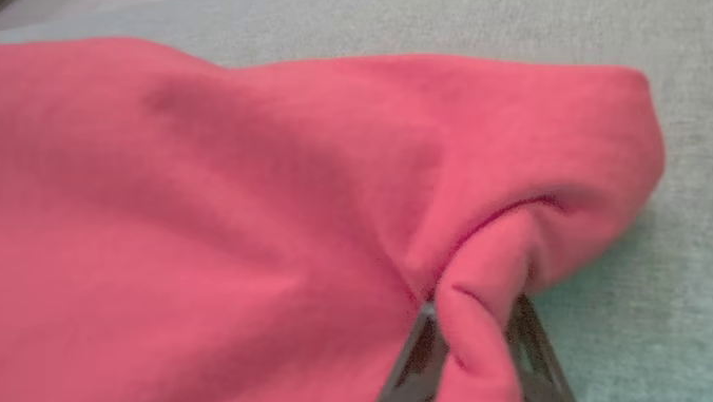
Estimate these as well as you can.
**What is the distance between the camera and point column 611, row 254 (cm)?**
10.2 cm.

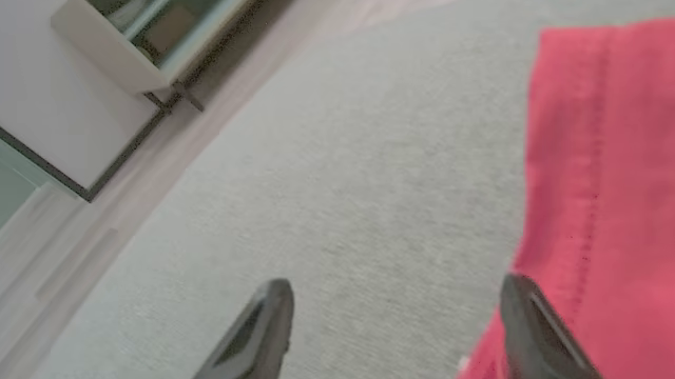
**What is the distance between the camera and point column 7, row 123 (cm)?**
189.4 cm.

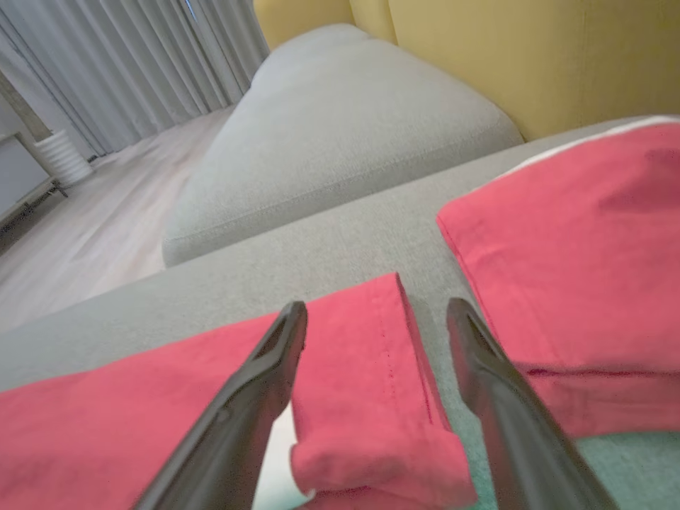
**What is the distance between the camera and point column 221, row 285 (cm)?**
28.0 cm.

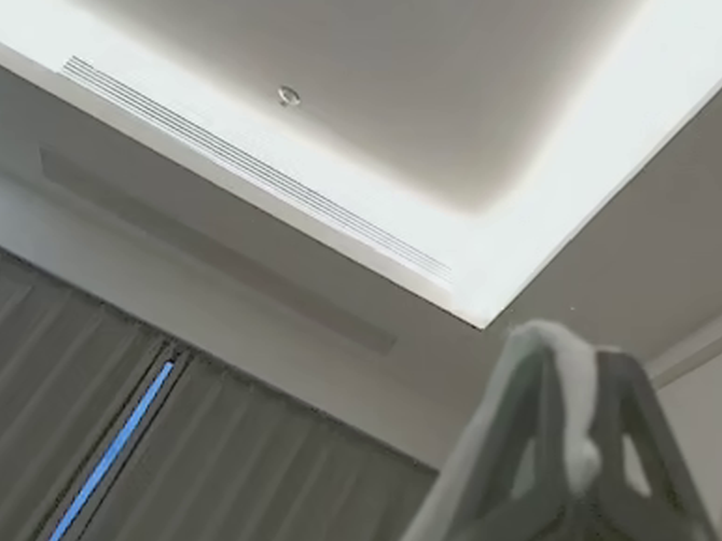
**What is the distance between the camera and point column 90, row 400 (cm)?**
376.0 cm.

